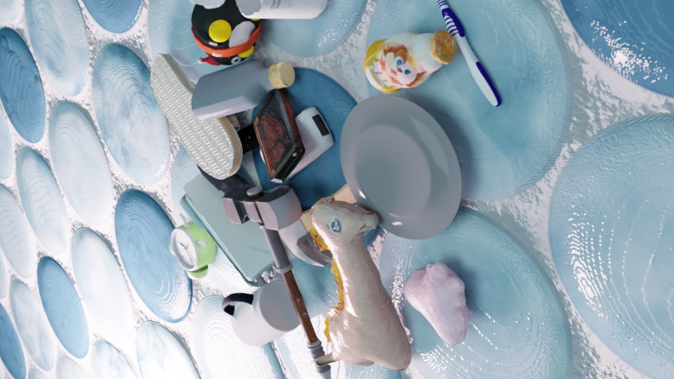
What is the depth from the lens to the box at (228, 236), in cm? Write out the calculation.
Opposite edges: (191, 180), (267, 273)
True size across the view ≈ 19.3 cm
Size in pixels = sqrt((267 - 191)^2 + (273 - 180)^2) = 120 px
Focal length ≈ 780 px
Depth = focal length * true size / size in pixels = 780 * 19.3 / 120 = 125.5 cm
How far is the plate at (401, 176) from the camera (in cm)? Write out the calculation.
Opposite edges: (401, 97), (401, 237)
True size across the view ≈ 16.4 cm
Size in pixels = 237 - 97 = 140 px
Depth = focal length * true size / size in pixels = 780 * 16.4 / 140 = 91.4 cm
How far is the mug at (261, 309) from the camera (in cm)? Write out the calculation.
Opposite edges: (232, 327), (293, 302)
True size across the view ≈ 9.9 cm
Size in pixels = sqrt((293 - 232)^2 + (327 - 302)^2) = 66 px
Depth = focal length * true size / size in pixels = 780 * 9.9 / 66 = 117.0 cm
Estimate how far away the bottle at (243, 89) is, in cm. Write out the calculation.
Opposite edges: (191, 103), (294, 71)
True size across the view ≈ 15.1 cm
Size in pixels = sqrt((294 - 191)^2 + (103 - 71)^2) = 108 px
Depth = focal length * true size / size in pixels = 780 * 15.1 / 108 = 109.1 cm
